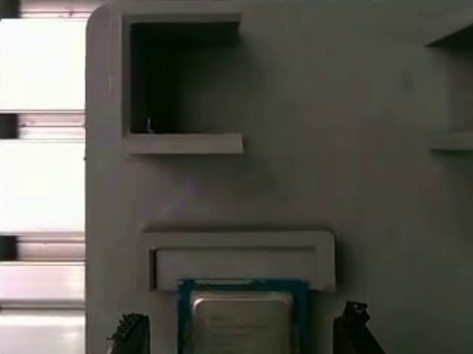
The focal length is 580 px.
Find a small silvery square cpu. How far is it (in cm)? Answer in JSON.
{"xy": [240, 327], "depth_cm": 16.5}
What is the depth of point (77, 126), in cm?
19.1
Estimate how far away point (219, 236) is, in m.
0.171
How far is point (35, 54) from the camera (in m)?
0.190
